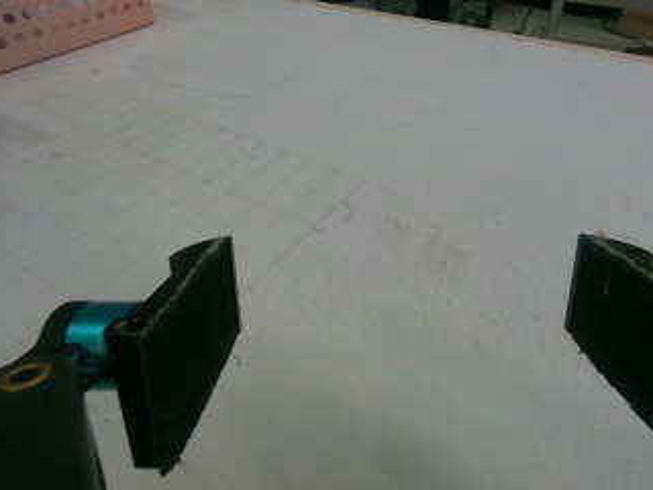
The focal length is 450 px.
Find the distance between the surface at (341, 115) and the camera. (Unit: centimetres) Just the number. 31.0
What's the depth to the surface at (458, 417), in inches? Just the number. 5.8
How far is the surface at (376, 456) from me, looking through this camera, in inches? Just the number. 5.6
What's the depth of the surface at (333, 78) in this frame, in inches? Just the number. 14.0
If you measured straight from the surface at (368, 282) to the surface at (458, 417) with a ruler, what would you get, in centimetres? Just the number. 6.9
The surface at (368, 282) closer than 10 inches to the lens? Yes.
